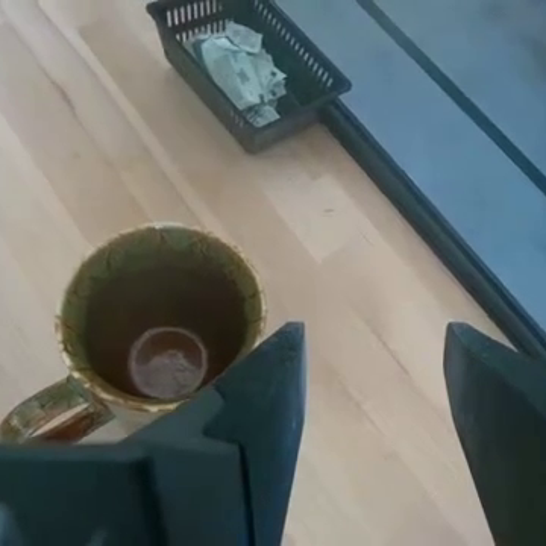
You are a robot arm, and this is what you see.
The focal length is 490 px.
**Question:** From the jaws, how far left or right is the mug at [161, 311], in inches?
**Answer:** Looks like 4.5 in to the left.

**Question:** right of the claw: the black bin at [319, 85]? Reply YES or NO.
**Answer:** NO.

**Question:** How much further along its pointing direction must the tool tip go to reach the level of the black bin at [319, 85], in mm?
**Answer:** 386 mm forward.

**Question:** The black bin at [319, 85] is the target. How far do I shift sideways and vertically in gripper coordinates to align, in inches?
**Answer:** Move 0.4 in to the left and 2.1 in up.

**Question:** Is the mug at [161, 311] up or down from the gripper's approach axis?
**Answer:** In the tool frame, the vertical direction toward the mug at [161, 311] is down.

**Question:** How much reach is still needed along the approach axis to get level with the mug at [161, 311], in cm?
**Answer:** Still 19.4 cm.

